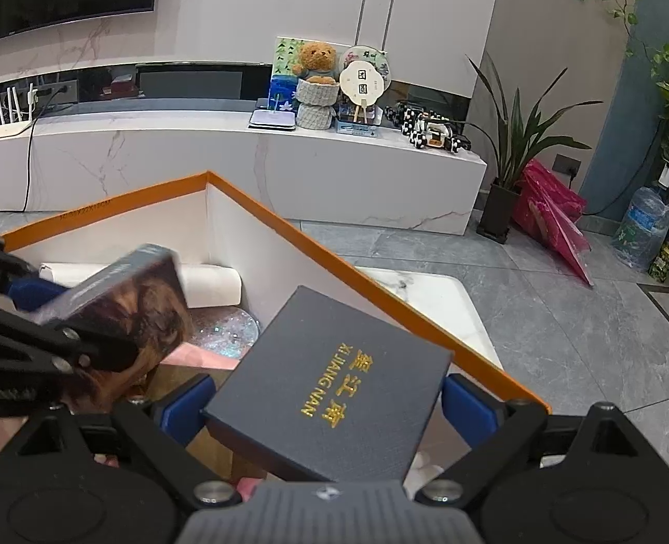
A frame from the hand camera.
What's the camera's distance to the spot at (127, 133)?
About 41.5 inches.

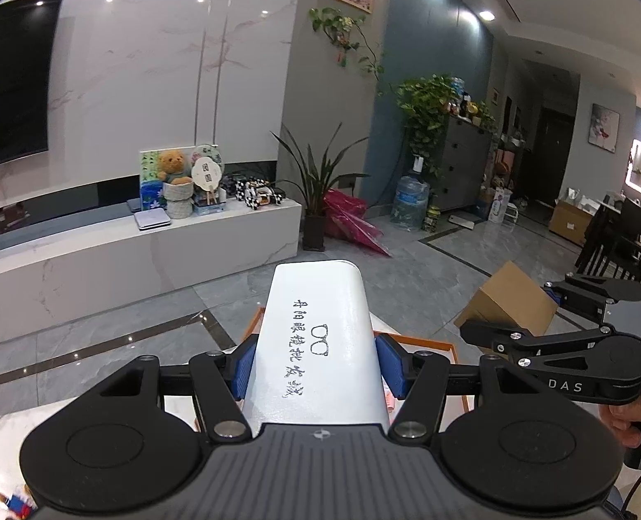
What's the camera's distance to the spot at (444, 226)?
About 99.1 inches.

